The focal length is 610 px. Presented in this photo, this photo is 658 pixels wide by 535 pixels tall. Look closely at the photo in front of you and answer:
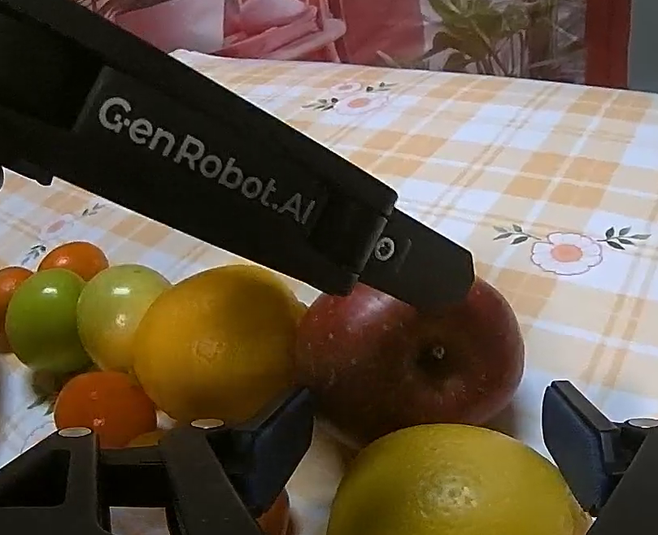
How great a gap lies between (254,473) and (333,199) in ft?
0.17

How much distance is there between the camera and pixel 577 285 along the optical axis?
0.23 metres

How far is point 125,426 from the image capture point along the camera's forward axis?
0.649 ft

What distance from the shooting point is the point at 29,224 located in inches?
15.78

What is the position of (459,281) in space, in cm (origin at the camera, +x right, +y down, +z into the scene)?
(3.1, 0.3, 14.4)

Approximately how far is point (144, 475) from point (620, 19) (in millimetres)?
1027

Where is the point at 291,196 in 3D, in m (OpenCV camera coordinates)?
(-0.005, -0.010, 0.086)

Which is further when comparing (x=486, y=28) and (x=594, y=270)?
(x=486, y=28)

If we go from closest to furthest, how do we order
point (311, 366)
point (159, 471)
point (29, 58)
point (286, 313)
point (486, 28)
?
1. point (29, 58)
2. point (159, 471)
3. point (311, 366)
4. point (286, 313)
5. point (486, 28)

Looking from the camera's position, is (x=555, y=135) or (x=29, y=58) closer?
(x=29, y=58)

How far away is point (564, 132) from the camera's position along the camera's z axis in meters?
0.33

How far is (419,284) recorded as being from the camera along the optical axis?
5.30 inches

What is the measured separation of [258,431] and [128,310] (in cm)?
13.2

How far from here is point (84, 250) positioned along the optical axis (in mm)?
294

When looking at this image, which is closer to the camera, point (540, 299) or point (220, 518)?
point (220, 518)

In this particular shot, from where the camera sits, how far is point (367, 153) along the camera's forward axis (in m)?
0.36

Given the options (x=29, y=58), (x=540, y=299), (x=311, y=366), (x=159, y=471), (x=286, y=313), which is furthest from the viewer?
(x=540, y=299)

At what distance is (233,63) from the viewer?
1.955ft

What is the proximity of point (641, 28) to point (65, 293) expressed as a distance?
4.594 ft

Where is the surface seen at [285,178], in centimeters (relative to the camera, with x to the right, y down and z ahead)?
(-0.6, -1.2, 8.4)

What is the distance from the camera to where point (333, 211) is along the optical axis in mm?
91

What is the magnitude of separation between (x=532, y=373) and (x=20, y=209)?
0.40m

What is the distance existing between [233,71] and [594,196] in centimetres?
40.4
